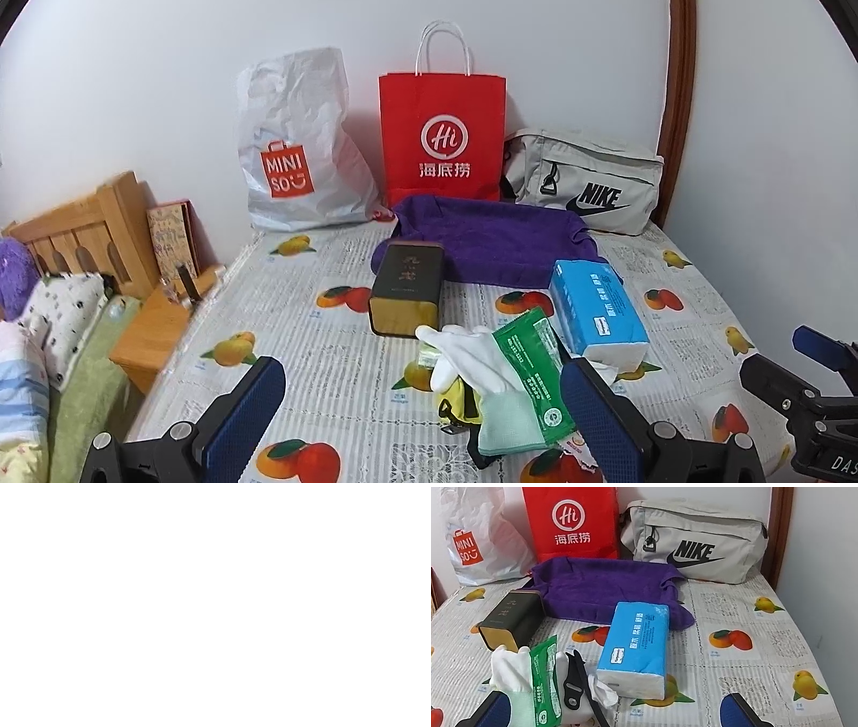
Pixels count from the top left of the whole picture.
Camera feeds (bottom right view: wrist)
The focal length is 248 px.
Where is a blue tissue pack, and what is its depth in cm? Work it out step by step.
Location: (637, 643)
Endpoints: (603, 647), (667, 653)
Size in pixels = √((667 − 603)² + (653 − 647)²) = 64 px
Physical size ≈ 8.7 cm
Distance from the camera = focal length × physical size ÷ size in pixels = 248 × 8.7 ÷ 64 = 33.7 cm
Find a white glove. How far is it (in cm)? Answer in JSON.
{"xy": [508, 667], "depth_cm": 31.8}
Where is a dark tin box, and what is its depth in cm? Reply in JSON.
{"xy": [512, 621], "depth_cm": 39.7}
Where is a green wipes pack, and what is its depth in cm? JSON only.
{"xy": [544, 687], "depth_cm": 28.9}
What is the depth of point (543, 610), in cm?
48.5
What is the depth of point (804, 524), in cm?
50.8
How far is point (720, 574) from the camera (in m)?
0.563
